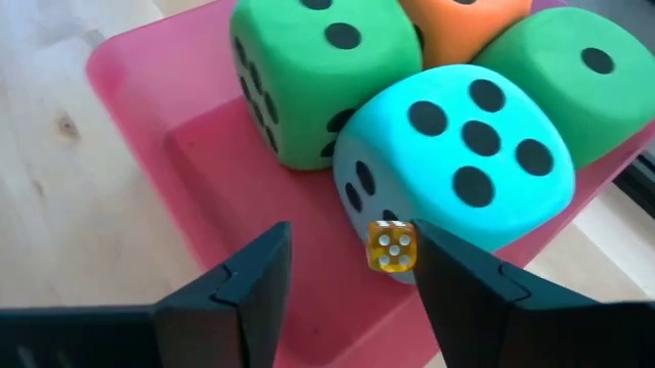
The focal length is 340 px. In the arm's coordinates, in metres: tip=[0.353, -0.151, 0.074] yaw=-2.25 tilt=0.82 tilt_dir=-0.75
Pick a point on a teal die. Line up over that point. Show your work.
Teal die: at (462, 143)
Going straight down, the gripper lands at: (357, 239)
Offset right in the image ≈ 0.044 m
Offset up in the image ≈ 0.042 m
Image right, in the arm's axes = (cos(yaw), sin(yaw)) = (cos(-2.25), sin(-2.25)) = (-0.628, -0.778)
Image up, in the arm's axes = (-sin(yaw), cos(yaw)) = (0.778, -0.628)
Move = offset right * image right + offset up * image up = 0.044 * (-0.628, -0.778) + 0.042 * (0.778, -0.628) = (0.005, -0.061) m
Target = tip + move = (0.353, -0.151) + (0.005, -0.061) = (0.358, -0.212) m
Length of the move = sqrt(0.005^2 + (-0.061)^2) = 0.061 m
Lined up before the move (within 0.02 m)? 0.061 >= 0.02, so no
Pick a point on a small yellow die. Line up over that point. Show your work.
Small yellow die: at (392, 246)
Going straight down, the gripper lands at: (357, 239)
Offset right in the image ≈ 0.009 m
Offset up in the image ≈ -0.004 m
Image right, in the arm's axes = (cos(yaw), sin(yaw)) = (cos(-2.25), sin(-2.25)) = (-0.628, -0.778)
Image up, in the arm's axes = (-sin(yaw), cos(yaw)) = (0.778, -0.628)
Move = offset right * image right + offset up * image up = 0.009 * (-0.628, -0.778) + (-0.004) * (0.778, -0.628) = (-0.009, -0.004) m
Target = tip + move = (0.353, -0.151) + (-0.009, -0.004) = (0.344, -0.155) m
Length of the move = sqrt((-0.009)^2 + (-0.004)^2) = 0.010 m
Lined up before the move (within 0.02 m)? 0.010 < 0.02, so yes
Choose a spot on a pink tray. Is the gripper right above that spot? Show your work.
Pink tray: at (124, 71)
Going straight down, the gripper lands at: (357, 239)
Offset right in the image ≈ -0.106 m
Offset up in the image ≈ 0.085 m
Image right, in the arm's axes = (cos(yaw), sin(yaw)) = (cos(-2.25), sin(-2.25)) = (-0.628, -0.778)
Image up, in the arm's axes = (-sin(yaw), cos(yaw)) = (0.778, -0.628)
Move = offset right * image right + offset up * image up = -0.106 * (-0.628, -0.778) + 0.085 * (0.778, -0.628) = (0.133, 0.029) m
Target = tip + move = (0.353, -0.151) + (0.133, 0.029) = (0.486, -0.122) m
Length of the move = sqrt(0.133^2 + 0.029^2) = 0.136 m
Lined up (within 0.02 m)? 0.136 >= 0.02, so no
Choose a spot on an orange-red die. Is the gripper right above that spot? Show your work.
Orange-red die: at (462, 25)
Going straight down, the gripper lands at: (357, 239)
Offset right in the image ≈ 0.058 m
Offset up in the image ≈ 0.113 m
Image right, in the arm's axes = (cos(yaw), sin(yaw)) = (cos(-2.25), sin(-2.25)) = (-0.628, -0.778)
Image up, in the arm's axes = (-sin(yaw), cos(yaw)) = (0.778, -0.628)
Move = offset right * image right + offset up * image up = 0.058 * (-0.628, -0.778) + 0.113 * (0.778, -0.628) = (0.051, -0.116) m
Target = tip + move = (0.353, -0.151) + (0.051, -0.116) = (0.404, -0.267) m
Length of the move = sqrt(0.051^2 + (-0.116)^2) = 0.127 m
Lined up (within 0.02 m)? 0.127 >= 0.02, so no
